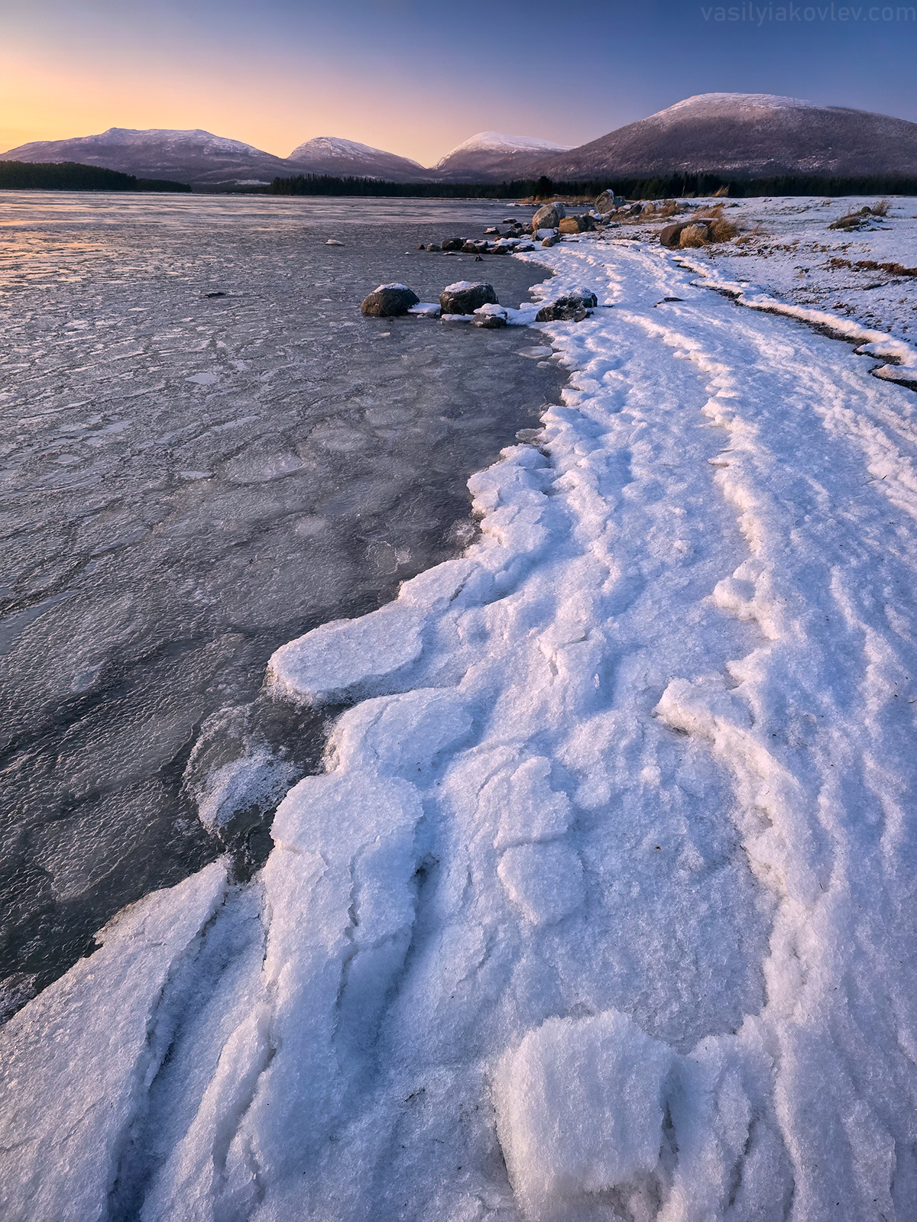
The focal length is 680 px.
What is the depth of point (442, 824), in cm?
176.7
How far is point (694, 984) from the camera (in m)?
1.55
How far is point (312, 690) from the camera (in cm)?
206.4
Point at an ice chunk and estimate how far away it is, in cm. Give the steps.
Pixel: (348, 657)
Edges: (272, 683), (421, 627)
Span in pixels = √((421 - 272)² + (683 - 627)²) = 159 px
Real span ≈ 50.5 cm
Depth = focal length · real span / span in pixels = 680 · 50.5 / 159 = 216.0 cm
